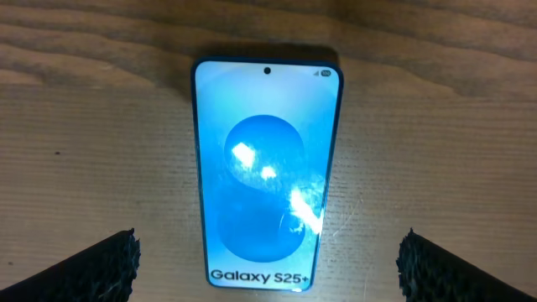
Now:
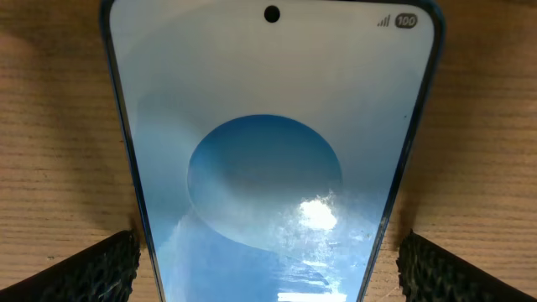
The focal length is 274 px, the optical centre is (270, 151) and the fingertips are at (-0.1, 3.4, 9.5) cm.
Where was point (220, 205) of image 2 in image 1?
[240, 162]
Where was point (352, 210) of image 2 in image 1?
[310, 166]
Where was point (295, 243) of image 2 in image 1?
[281, 187]
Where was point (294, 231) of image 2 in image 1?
[280, 179]
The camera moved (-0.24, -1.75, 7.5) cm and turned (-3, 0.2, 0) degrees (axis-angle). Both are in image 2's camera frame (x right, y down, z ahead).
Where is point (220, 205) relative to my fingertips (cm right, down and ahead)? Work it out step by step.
In image 1: (240, 162)
Lens distortion: small
Without the rotation = (240, 162) rotated by (3, -0.2, 0) degrees = (239, 148)
Parallax in y = 148 - 205 = -57 px
Pixels from centre = 148 - 151 = -3 px
Depth = (focal length · move down - pixels from centre · move ahead) / parallax = (274 · (-1.75) - (-3) · 7.5) / (-57) = (-479.5 - (-22.5)) / (-57) = -457 / (-57) = 8.0 cm
Right of the camera = (x - centre x) · depth / focal length = (220 - 270) · 8.0 / 274 = -1.5 cm
Down from the camera = (y - centre y) · depth / focal length = (205 - 151) · 8.0 / 274 = 1.6 cm
From the fingertips = (right, down, depth) - fingertips = (-1.5, 1.6, 8.0) - (-0.1, 3.4, 9.5) = (-1.4, -1.8, -1.5) cm
Is that point where the fingertips would close? no
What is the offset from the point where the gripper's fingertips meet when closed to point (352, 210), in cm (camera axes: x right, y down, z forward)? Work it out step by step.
In image 1: (310, 166)
Lens distortion: small
Without the rotation = (310, 166) rotated by (3, -0.2, 0) degrees = (309, 152)
Parallax in y = 152 - 210 = -58 px
Pixels from centre = 152 - 151 = 1 px
Depth = (focal length · move down - pixels from centre · move ahead) / parallax = (274 · (-1.75) - 1 · 7.5) / (-58) = (-479.5 - 7.5) / (-58) = -487 / (-58) = 8.4 cm
Right of the camera = (x - centre x) · depth / focal length = (352 - 270) · 8.4 / 274 = 2.5 cm
Down from the camera = (y - centre y) · depth / focal length = (210 - 151) · 8.4 / 274 = 1.8 cm
From the fingertips = (right, down, depth) - fingertips = (2.5, 1.8, 8.4) - (-0.1, 3.4, 9.5) = (2.6, -1.6, -1.1) cm
Is that point where the fingertips would close? no
